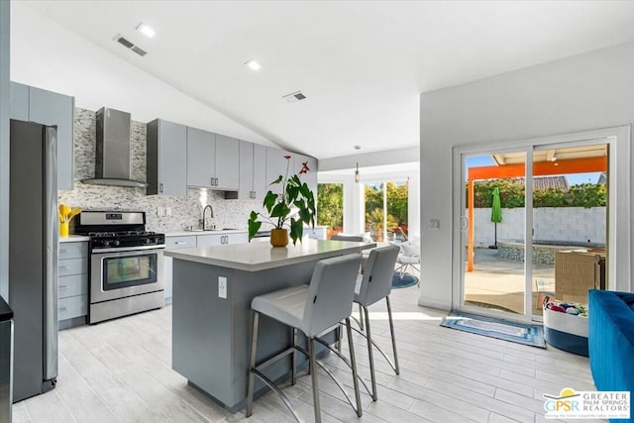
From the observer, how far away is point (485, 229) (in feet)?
12.0

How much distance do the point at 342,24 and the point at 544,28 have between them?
1752 millimetres

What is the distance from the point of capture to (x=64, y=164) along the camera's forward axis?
337 centimetres

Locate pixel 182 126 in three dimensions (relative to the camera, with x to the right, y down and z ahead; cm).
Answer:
(-188, -119, 438)

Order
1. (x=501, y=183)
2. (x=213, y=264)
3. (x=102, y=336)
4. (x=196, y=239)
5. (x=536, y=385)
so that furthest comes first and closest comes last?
(x=196, y=239) > (x=501, y=183) > (x=102, y=336) > (x=536, y=385) > (x=213, y=264)

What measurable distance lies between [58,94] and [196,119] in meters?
1.86

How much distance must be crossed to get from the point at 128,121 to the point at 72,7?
3.96 feet

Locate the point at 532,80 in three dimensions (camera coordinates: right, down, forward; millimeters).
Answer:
(2182, -1324, 3174)

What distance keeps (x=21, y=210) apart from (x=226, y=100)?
3345mm

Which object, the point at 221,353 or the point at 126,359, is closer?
the point at 221,353

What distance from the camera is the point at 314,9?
2863mm

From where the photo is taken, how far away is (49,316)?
2066 millimetres

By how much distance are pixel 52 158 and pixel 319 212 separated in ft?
21.5

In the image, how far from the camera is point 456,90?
363 cm

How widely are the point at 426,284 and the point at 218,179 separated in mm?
3350

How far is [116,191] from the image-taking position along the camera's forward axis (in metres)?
4.12

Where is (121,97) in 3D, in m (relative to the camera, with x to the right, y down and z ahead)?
(-2.58, -1.50, 4.12)

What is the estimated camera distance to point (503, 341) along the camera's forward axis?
288 cm

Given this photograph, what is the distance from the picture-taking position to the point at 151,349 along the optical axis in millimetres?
2701

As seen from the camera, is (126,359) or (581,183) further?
(581,183)

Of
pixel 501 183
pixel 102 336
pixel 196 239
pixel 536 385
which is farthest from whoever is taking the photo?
pixel 196 239

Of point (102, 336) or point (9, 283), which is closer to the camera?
point (9, 283)

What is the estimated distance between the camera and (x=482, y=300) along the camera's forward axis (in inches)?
143
